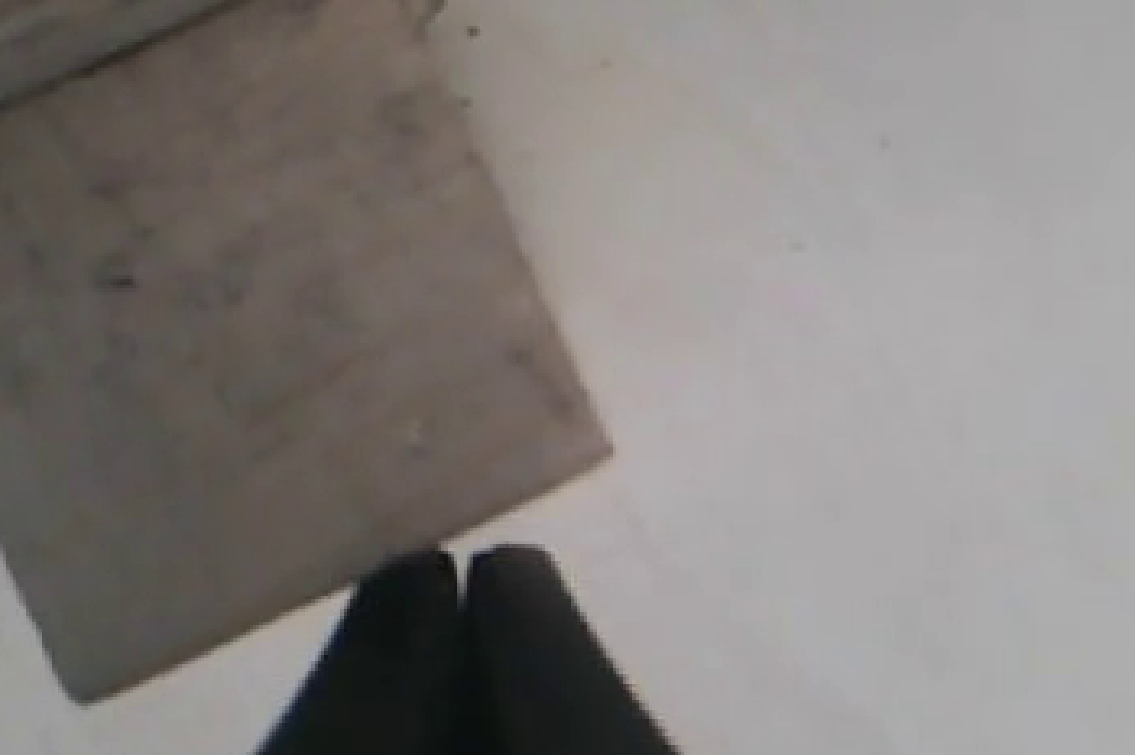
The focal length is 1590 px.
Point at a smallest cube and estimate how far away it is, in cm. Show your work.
Position in the image: (235, 322)
Edges: (120, 62), (349, 577)
Apparent size = √((349 − 120)² + (577 − 62)²) = 564 px
Actual size ≈ 3.5 cm
Depth = focal length × actual size ÷ apparent size = 1590 × 3.5 ÷ 564 = 9.9 cm
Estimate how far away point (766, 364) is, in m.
0.139
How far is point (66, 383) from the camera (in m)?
0.100
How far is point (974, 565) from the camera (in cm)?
13.8
